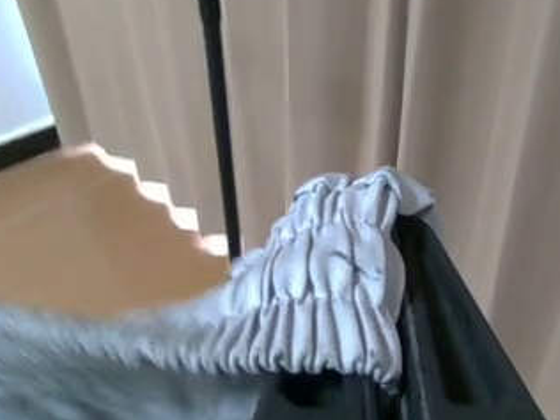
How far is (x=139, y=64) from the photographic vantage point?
1.195m

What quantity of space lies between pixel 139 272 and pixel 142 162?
27.4 centimetres

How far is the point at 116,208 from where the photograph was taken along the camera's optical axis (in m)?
1.568

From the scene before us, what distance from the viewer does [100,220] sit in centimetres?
153.6

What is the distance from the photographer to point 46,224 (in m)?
1.564

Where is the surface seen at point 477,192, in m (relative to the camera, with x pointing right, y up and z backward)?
(0.282, 0.025, -0.799)

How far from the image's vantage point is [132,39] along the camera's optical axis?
1.160 m

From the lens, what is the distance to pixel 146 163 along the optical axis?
146.0 cm

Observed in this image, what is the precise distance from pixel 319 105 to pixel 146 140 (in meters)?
0.640

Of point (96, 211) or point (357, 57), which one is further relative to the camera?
point (96, 211)

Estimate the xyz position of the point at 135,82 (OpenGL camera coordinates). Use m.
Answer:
(-0.298, 0.266, -1.257)

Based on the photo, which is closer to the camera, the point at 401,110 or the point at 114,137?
the point at 401,110

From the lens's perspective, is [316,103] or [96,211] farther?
[96,211]

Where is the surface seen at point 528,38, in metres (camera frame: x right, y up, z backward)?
(0.283, 0.195, -0.640)

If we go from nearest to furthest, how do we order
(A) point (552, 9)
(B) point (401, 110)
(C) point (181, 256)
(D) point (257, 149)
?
(A) point (552, 9) → (B) point (401, 110) → (D) point (257, 149) → (C) point (181, 256)

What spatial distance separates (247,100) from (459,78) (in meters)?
0.425

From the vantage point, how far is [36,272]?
4.706 ft

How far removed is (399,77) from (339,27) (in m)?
0.106

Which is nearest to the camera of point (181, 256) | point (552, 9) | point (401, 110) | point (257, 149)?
point (552, 9)

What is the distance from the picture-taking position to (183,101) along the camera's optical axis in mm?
1164

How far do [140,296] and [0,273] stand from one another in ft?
1.252

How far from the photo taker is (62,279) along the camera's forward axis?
4.596 ft

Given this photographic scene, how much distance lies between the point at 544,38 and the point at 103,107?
1.053 m
